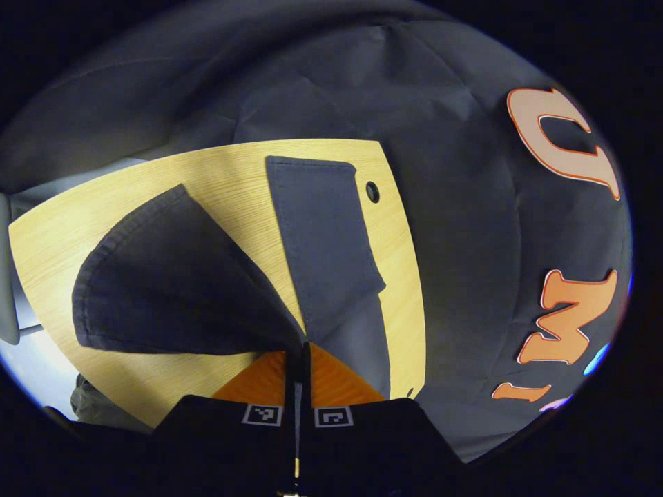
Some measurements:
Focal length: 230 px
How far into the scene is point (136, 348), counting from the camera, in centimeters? 13.9 centimeters from the camera.
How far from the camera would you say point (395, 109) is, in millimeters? It's roughly 508 millimeters from the lens.
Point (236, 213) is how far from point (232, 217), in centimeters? Approximately 0.9 centimeters.
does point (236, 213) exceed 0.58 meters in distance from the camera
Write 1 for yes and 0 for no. 0
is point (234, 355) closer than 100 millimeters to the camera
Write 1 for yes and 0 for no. 0
